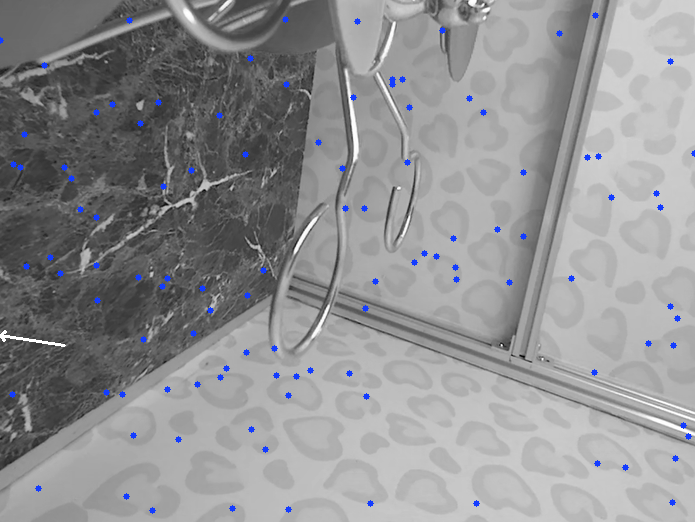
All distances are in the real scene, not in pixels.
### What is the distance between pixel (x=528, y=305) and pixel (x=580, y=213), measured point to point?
145 millimeters.

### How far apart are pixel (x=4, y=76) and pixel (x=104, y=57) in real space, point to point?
98 millimeters.

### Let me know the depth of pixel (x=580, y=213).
764 millimeters.

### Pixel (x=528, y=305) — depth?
791 millimeters.

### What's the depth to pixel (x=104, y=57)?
425 millimeters.

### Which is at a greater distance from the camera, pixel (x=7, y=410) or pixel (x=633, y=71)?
Pixel (x=633, y=71).

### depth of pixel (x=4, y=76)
343 millimeters.

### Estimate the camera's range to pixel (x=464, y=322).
865 millimeters.

